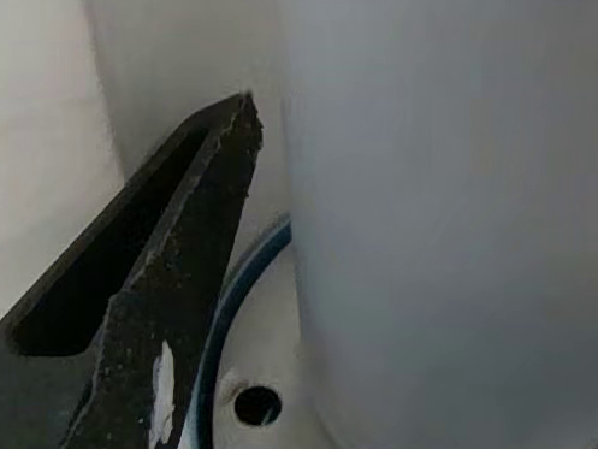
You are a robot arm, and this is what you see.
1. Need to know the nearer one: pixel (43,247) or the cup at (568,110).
cup at (568,110)
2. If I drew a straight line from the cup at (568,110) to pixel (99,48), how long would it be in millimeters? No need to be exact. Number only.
61
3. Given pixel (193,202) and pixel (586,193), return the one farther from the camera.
pixel (193,202)
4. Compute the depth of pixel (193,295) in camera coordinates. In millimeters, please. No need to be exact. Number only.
104
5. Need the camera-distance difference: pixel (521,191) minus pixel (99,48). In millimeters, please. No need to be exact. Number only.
-34
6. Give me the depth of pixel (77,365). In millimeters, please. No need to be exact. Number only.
82
